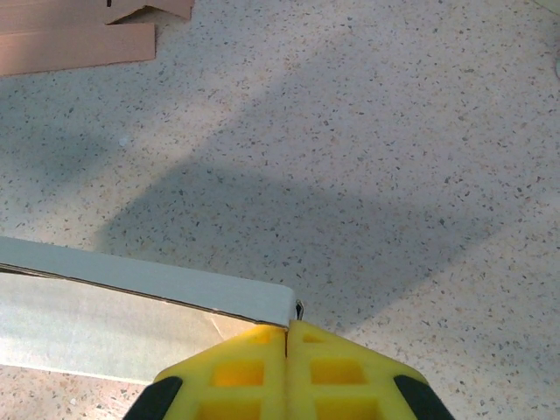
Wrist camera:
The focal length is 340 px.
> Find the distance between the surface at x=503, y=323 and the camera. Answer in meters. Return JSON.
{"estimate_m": 0.210}
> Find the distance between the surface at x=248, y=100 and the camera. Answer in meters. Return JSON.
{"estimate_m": 0.281}
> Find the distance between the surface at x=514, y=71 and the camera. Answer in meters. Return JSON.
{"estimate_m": 0.263}
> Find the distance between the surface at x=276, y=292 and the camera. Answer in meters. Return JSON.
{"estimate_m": 0.095}
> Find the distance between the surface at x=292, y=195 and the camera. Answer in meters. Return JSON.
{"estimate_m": 0.251}
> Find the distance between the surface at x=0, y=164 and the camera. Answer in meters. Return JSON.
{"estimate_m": 0.289}
